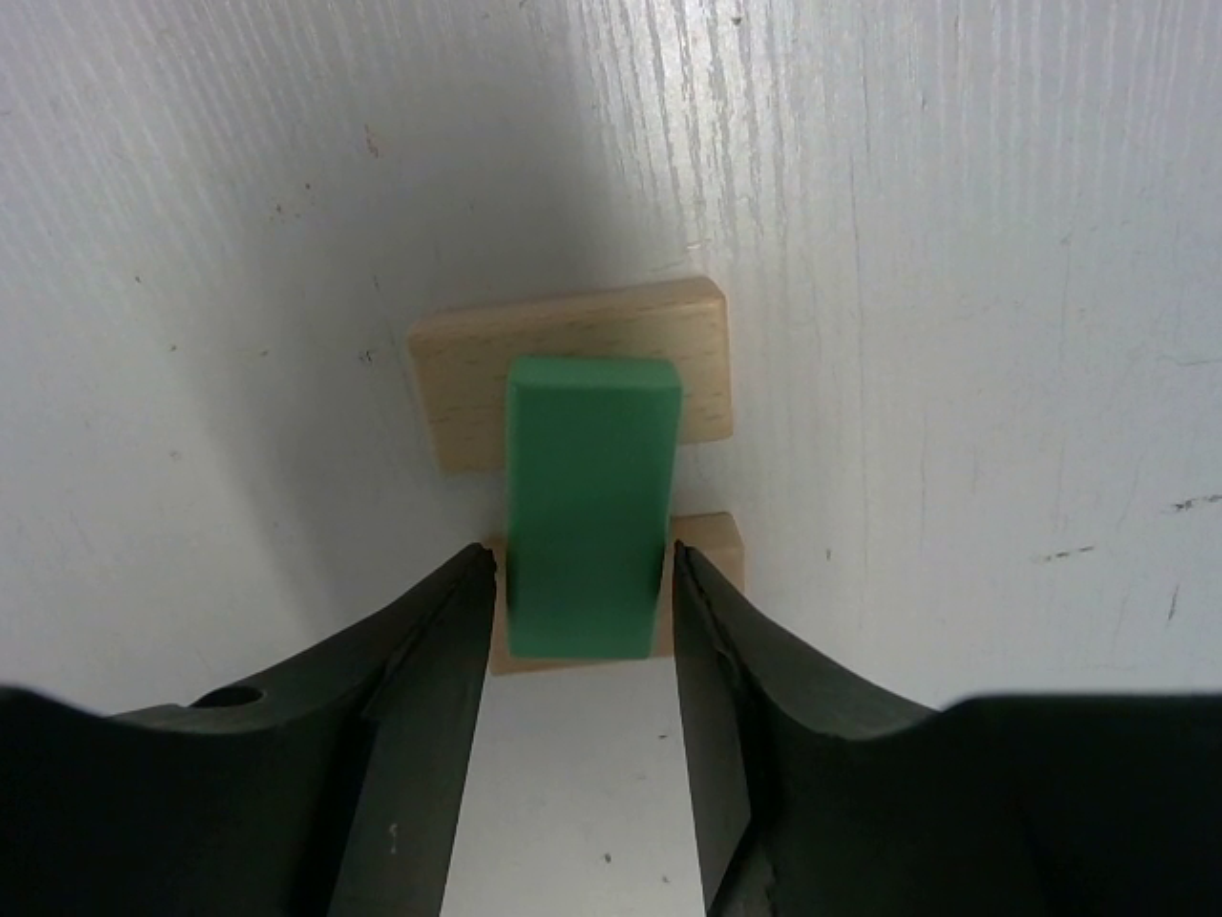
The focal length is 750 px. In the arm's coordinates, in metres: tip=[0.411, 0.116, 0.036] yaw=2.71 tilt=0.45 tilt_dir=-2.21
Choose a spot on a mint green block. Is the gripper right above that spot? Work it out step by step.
Mint green block: pixel (592, 497)
Where the gripper would land: (579, 553)
Error right in the image ≈ 0.002 m
Error up in the image ≈ 0.015 m
Image right, in the arm's axes = (cos(yaw), sin(yaw)) = (cos(2.71), sin(2.71)) = (-0.908, 0.418)
Image up, in the arm's axes = (-sin(yaw), cos(yaw)) = (-0.418, -0.908)
Move = error right × image right + error up × image up = 0.002 × (-0.908, 0.418) + 0.015 × (-0.418, -0.908) = (-0.008, -0.013) m
Target = tip + move = (0.411, 0.116) + (-0.008, -0.013) = (0.403, 0.103) m
Distance to move = √((-0.008)² + (-0.013)²) = 0.015 m
Lined up (within 0.02 m)? 0.015 < 0.02, so yes
